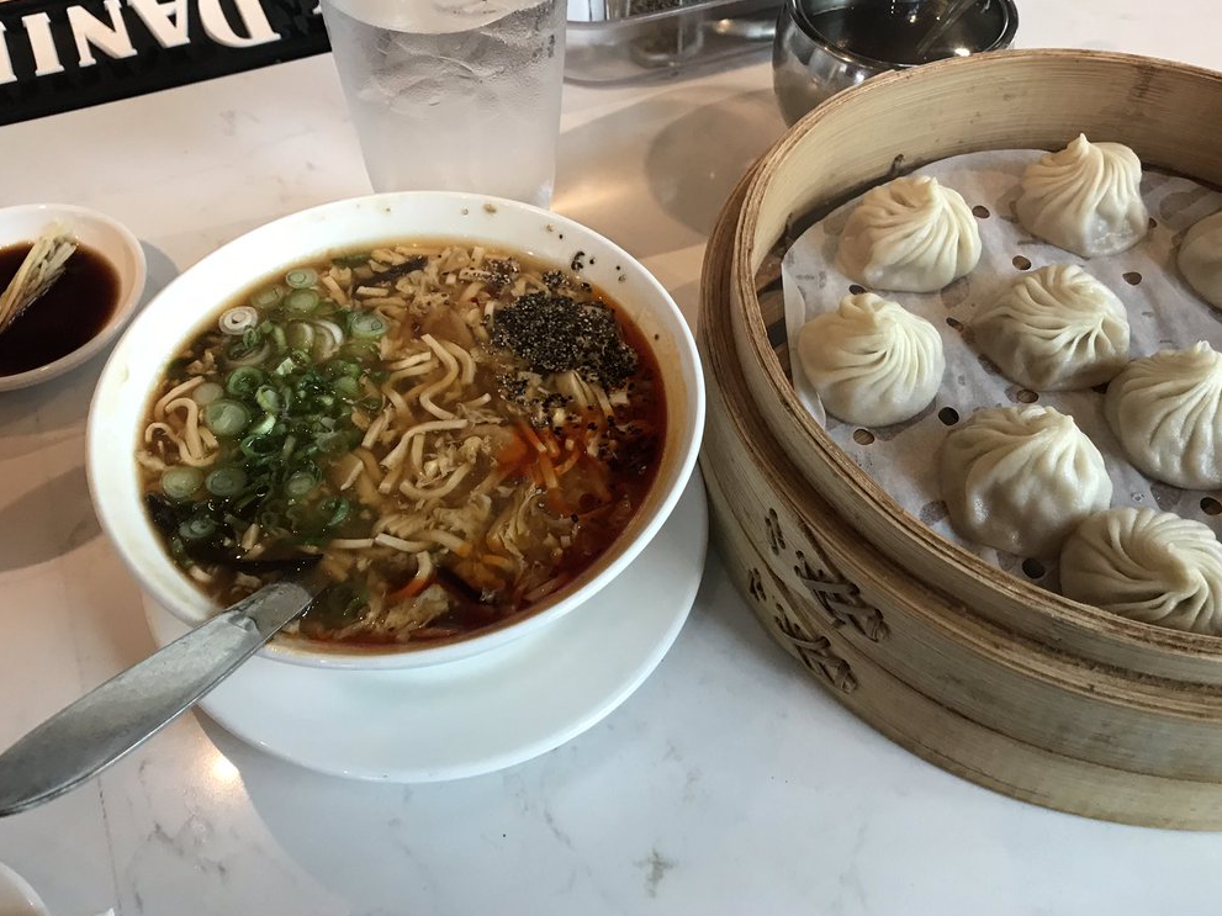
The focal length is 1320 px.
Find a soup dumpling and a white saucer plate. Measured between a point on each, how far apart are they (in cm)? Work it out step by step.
Soup dumpling: at (1153, 570), depth ≈ 35.9 cm
White saucer plate: at (474, 688), depth ≈ 34.6 cm
Offset across the image ≈ 18.5 cm
Depth offset = 35.9 - 34.6 = 1.3 cm
Straight-line distance = √(offset across the image² + depth offset²) = √(18.5² + 1.3²) = 18.5 cm
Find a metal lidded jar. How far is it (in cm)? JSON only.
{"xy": [882, 19], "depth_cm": 50.1}
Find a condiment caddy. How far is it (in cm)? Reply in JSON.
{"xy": [725, 12], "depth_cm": 54.6}
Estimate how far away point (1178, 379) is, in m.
0.401
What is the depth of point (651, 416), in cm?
37.6
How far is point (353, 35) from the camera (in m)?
0.429
